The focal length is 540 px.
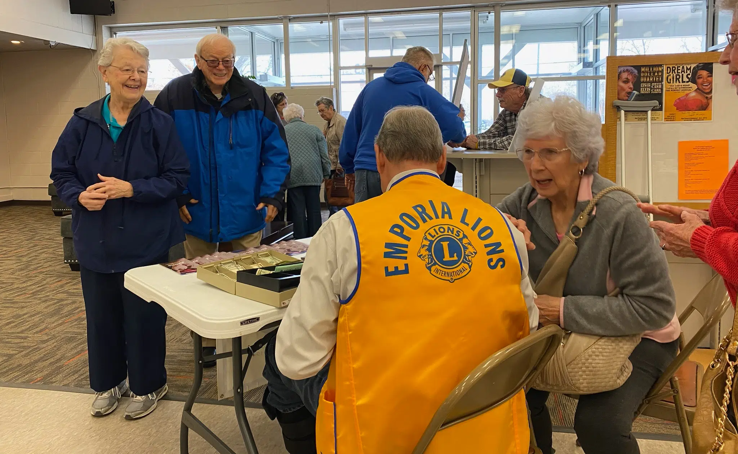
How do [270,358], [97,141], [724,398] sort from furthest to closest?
[97,141] → [270,358] → [724,398]

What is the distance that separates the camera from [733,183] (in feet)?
4.15

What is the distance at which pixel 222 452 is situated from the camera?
1861 mm

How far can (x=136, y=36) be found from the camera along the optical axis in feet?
31.7

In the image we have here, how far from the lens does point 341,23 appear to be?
8930 millimetres

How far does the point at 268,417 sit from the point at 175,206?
101 centimetres

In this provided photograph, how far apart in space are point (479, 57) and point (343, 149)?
18.5 feet

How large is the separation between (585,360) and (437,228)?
0.65 meters

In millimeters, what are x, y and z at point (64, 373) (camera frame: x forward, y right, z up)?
(2879, -1611, -773)

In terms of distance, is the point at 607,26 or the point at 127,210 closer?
the point at 127,210

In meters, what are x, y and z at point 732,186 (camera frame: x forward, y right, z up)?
(1.27, 0.85, 0.10)

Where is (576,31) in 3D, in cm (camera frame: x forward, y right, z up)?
(837, 319, 300)

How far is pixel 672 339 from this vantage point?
1586mm

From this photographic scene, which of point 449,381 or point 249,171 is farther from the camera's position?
point 249,171

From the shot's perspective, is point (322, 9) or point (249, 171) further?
point (322, 9)

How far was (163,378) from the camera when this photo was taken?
251 centimetres

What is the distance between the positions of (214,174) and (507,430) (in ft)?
6.13

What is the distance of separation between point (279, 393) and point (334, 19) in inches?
321

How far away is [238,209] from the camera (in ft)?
8.72

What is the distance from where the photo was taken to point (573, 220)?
158 cm

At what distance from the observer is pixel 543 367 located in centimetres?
125

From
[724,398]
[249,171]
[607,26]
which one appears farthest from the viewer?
[607,26]

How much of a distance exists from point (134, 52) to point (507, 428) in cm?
203
